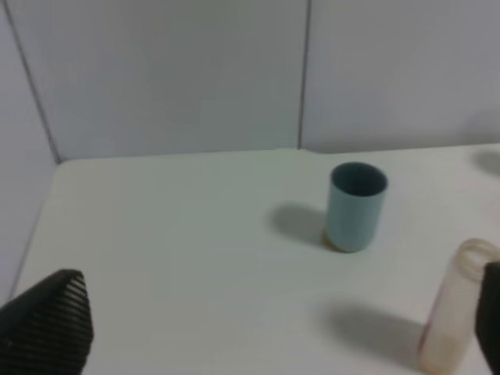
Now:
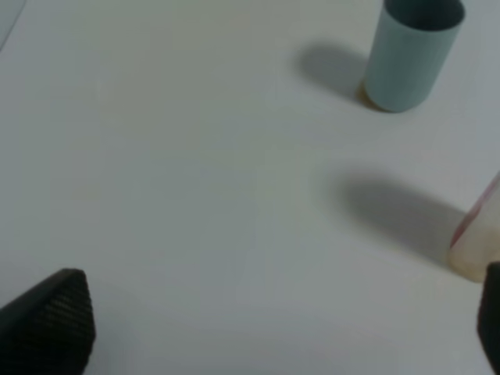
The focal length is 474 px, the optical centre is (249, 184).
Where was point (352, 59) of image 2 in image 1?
[312, 214]
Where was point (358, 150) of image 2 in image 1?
[332, 285]
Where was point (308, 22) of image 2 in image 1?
[273, 188]
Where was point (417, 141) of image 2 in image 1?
[374, 272]
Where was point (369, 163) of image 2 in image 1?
[343, 295]
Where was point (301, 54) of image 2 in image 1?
[273, 214]
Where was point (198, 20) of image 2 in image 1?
[188, 197]
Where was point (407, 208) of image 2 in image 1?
[379, 328]
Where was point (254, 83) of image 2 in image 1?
[241, 242]
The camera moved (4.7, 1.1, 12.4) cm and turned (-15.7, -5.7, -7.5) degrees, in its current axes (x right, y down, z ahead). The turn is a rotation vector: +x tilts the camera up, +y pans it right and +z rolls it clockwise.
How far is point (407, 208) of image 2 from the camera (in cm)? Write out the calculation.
In image 1: (379, 328)
Lens distortion: small
Without the rotation = (379, 328) rotated by (15.7, 5.7, 7.5) degrees = (412, 215)
Shift in y = 215 − 208 = 7 px, too small to triangulate
Depth ≈ 39.3 cm
